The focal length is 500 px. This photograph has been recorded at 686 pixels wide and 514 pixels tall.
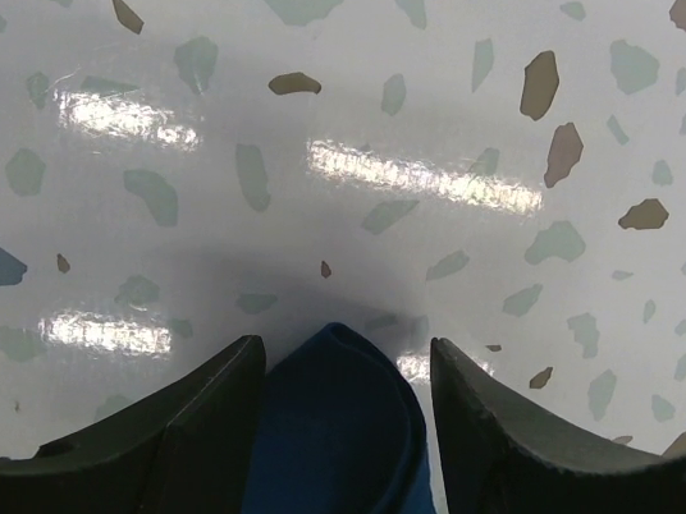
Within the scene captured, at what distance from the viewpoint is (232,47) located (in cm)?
13.5

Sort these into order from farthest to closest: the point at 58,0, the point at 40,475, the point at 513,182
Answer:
the point at 513,182
the point at 58,0
the point at 40,475

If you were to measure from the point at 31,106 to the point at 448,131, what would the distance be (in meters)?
0.112

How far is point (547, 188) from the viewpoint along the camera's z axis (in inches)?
6.22

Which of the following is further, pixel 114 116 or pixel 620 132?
pixel 620 132

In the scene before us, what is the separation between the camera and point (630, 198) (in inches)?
6.43

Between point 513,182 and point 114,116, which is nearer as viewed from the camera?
point 114,116

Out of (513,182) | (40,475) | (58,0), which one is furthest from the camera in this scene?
(513,182)

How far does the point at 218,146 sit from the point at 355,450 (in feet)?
0.328

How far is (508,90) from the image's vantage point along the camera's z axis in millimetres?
149

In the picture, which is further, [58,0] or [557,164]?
[557,164]

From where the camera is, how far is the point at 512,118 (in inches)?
5.95

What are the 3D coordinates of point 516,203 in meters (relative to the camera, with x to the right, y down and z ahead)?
(0.056, -0.017, 0.157)

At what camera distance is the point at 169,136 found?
0.451 ft

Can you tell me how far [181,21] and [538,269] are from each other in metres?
0.130

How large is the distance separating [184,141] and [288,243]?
40 millimetres

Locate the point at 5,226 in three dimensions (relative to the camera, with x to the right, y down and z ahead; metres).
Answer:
(-0.089, -0.008, 0.136)

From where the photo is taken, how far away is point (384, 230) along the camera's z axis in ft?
0.500

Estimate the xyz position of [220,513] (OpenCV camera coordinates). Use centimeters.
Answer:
(-2.5, 5.3, 10.4)

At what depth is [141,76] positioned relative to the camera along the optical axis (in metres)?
0.133

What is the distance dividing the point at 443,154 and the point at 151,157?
0.273ft

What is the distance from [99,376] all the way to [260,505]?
0.063 meters

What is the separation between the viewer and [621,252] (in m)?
0.167
